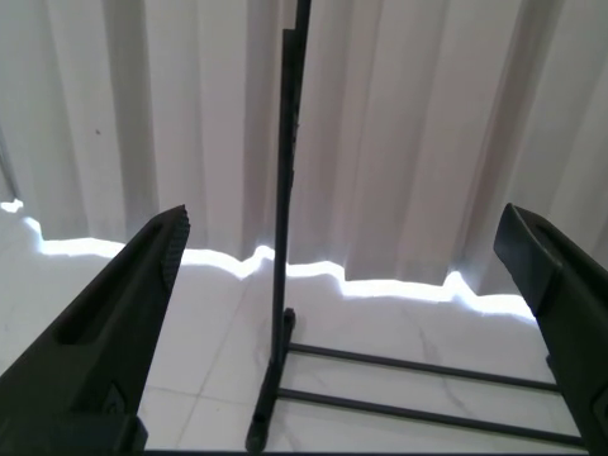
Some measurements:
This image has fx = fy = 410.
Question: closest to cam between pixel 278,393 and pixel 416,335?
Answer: pixel 278,393

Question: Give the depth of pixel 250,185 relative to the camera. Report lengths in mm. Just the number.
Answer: 1224

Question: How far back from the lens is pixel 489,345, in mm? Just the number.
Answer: 1104

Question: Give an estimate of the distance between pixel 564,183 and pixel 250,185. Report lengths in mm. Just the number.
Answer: 879

